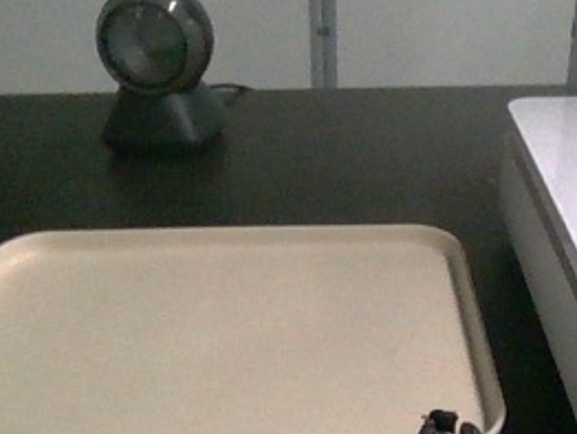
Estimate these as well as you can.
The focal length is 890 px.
**Question:** depth of the spot at (399, 419)
**Answer:** 16.6 inches

**Question:** How do the spot at (232, 408) and the round scanner @ (153, 60) compare, which is closer to the camera?
**Answer:** the spot at (232, 408)

**Question:** Where along the depth axis is the spot at (254, 369), counting from the camera?
**Answer:** 18.4 inches

**Question:** Let me know the depth of the spot at (404, 214).
**Answer:** 24.4 inches

**Question:** Which of the spot at (133, 285) and the spot at (69, 371) is the camera farther from?
**Answer:** the spot at (133, 285)

**Question:** From the camera, how far is the spot at (142, 214)?
**Answer:** 25.4 inches

